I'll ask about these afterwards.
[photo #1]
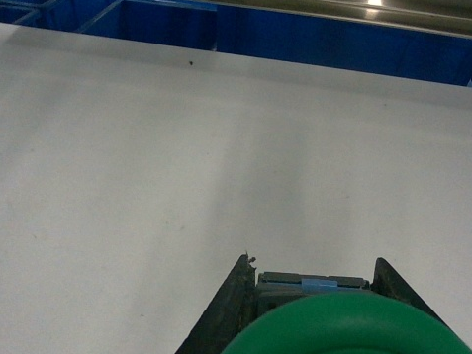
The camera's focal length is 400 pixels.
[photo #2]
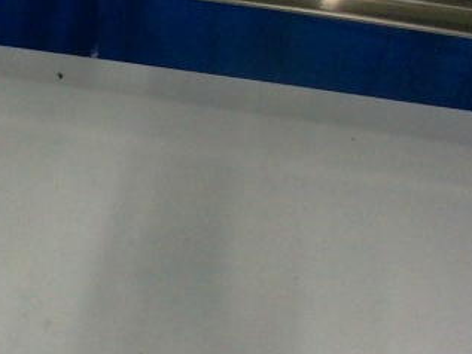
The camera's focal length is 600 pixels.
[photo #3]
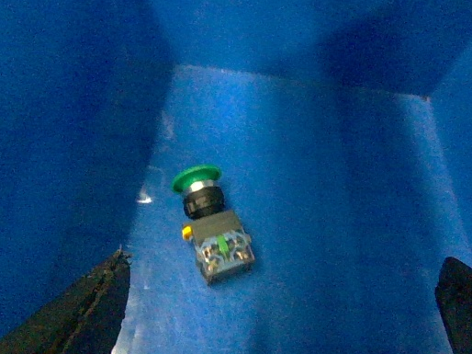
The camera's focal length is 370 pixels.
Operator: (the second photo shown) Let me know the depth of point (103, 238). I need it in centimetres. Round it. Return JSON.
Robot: {"estimate_cm": 33}
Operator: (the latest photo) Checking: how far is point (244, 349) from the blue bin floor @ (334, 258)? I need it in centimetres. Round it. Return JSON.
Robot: {"estimate_cm": 9}
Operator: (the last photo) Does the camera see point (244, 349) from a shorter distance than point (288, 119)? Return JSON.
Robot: {"estimate": true}
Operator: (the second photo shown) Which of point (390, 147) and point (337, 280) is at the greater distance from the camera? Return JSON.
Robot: {"estimate": "point (390, 147)"}
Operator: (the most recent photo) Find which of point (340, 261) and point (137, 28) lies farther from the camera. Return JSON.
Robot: {"estimate": "point (137, 28)"}
